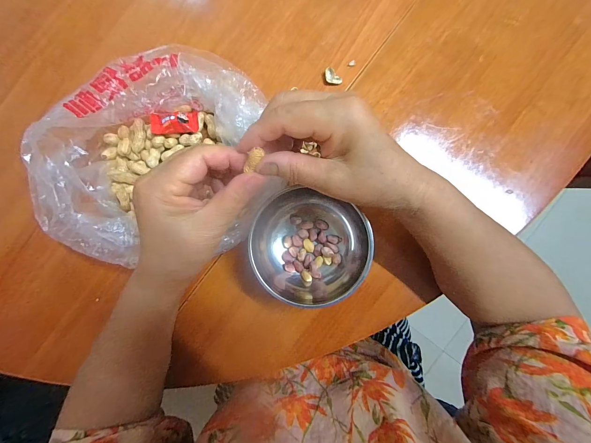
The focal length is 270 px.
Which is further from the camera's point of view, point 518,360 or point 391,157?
point 518,360

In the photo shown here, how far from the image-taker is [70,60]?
0.348 metres

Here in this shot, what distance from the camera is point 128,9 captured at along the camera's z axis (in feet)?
1.123

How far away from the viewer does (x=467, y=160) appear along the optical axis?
1.011 feet

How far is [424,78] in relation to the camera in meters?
0.312

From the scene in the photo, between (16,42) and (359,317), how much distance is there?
555mm

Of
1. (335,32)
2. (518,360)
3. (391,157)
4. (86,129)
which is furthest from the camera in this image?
(335,32)

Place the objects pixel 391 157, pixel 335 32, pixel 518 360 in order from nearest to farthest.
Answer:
pixel 391 157, pixel 518 360, pixel 335 32

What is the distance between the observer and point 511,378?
0.230 meters

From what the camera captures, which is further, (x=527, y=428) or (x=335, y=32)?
(x=335, y=32)

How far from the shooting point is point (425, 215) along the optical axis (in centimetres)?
21.4

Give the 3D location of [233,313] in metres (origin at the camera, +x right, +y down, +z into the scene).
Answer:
(-0.073, 0.108, 0.319)

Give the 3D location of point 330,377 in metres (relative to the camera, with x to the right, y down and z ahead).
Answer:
(0.041, 0.187, 0.324)

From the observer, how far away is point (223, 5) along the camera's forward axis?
1.089 ft

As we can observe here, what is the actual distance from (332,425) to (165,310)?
204 mm

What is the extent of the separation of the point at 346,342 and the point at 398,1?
0.400 m

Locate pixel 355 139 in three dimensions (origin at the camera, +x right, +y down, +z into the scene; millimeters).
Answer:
(39, -53, 175)

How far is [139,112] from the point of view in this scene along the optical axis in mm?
277

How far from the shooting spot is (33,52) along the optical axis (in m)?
0.350

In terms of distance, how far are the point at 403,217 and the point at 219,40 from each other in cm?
30.1

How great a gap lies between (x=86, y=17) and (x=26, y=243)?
0.977 feet

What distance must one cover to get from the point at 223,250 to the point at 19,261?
0.902 ft

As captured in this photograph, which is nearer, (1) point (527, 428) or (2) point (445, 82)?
(1) point (527, 428)
